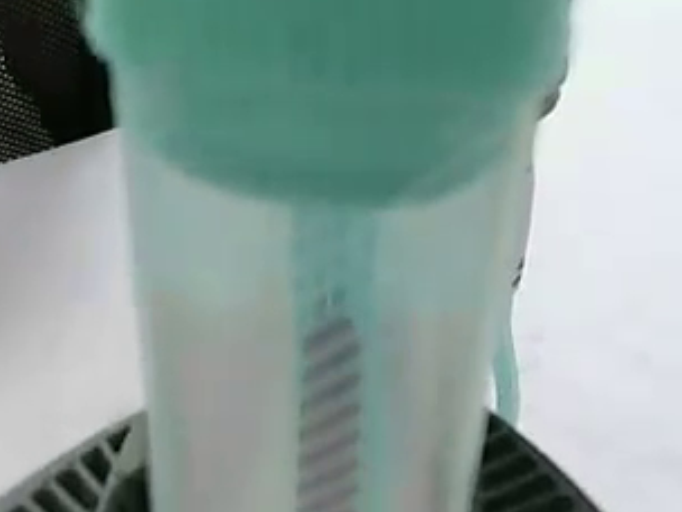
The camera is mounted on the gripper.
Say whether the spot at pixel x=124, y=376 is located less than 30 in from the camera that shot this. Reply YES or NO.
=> YES
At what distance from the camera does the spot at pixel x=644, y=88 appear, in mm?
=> 485 mm
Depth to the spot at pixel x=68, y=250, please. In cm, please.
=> 38.0 cm
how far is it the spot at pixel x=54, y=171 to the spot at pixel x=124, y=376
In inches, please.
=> 5.5 in
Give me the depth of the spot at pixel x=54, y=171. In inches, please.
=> 16.8 in
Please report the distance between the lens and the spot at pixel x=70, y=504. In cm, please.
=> 10.5 cm
